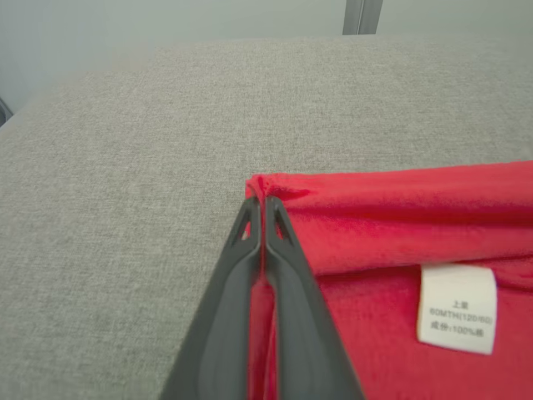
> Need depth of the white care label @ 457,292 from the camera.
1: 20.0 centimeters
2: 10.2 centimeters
2
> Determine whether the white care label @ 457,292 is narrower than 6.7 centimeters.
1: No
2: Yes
2
